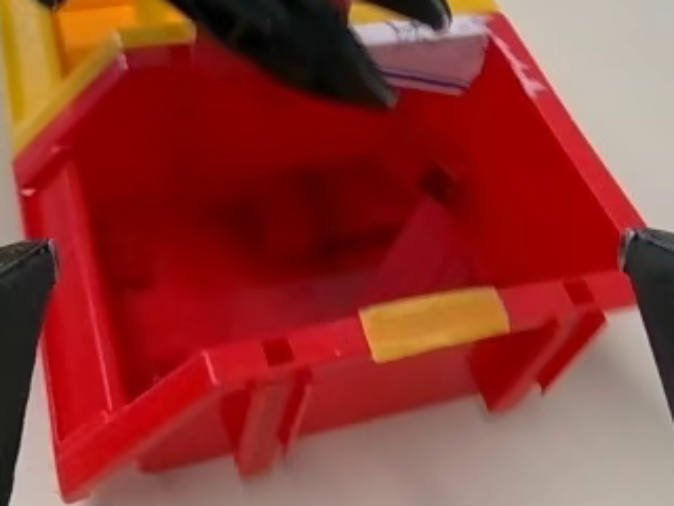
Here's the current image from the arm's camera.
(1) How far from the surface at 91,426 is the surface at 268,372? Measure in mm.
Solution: 52 millimetres.
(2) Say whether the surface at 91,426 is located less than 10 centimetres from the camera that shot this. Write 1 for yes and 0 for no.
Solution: 0
